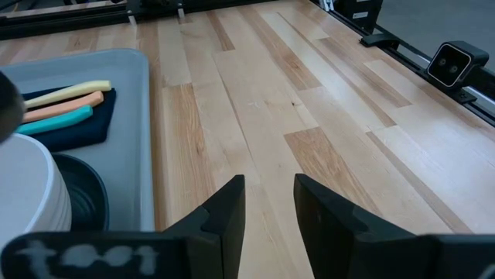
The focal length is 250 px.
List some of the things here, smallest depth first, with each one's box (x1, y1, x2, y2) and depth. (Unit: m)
white bowl: [0, 134, 71, 247]; 0.191 m
dark green bowl: [52, 153, 109, 232]; 0.215 m
gray plastic tray: [0, 49, 154, 231]; 0.267 m
dark blue cloth: [22, 88, 116, 152]; 0.285 m
teal plastic utensil: [16, 105, 93, 136]; 0.298 m
black camera: [426, 41, 489, 90]; 0.312 m
orange plastic utensil: [22, 91, 104, 123]; 0.320 m

